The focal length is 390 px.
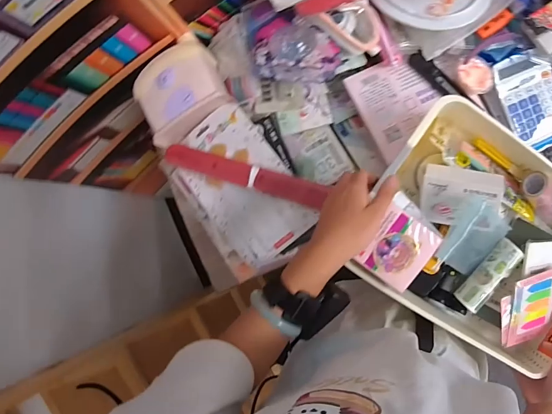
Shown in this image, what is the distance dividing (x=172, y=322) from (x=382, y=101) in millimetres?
567

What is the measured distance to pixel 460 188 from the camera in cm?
43.3

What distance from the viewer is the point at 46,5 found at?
354 mm

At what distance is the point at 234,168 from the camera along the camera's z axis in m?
0.570

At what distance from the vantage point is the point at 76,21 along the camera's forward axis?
0.419 m

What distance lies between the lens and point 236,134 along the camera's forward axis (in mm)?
584

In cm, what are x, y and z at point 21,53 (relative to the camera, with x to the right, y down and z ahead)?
(-34.7, -19.7, 40.3)

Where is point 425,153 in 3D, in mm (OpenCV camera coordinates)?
(207, -75, 506)

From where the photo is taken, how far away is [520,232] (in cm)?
44.8

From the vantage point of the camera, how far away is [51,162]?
72.8 centimetres

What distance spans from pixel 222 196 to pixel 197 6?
296 millimetres

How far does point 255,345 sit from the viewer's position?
37.0 cm

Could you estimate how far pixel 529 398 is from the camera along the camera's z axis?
39.4 cm

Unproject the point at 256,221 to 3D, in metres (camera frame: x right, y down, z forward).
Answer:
(-0.028, 0.022, 0.574)

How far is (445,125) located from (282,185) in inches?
9.79
